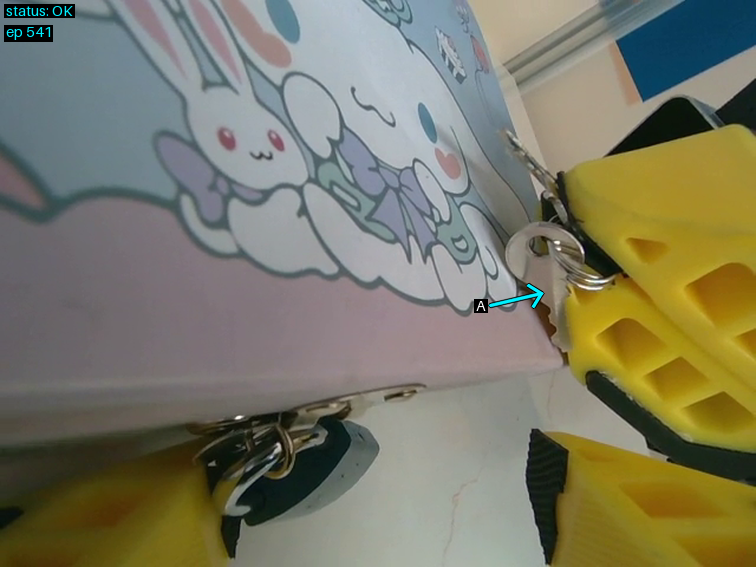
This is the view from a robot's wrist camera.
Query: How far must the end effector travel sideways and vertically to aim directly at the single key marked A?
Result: 3.1 centimeters right / 3.0 centimeters up
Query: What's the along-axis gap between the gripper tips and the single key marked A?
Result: around 1.4 centimeters
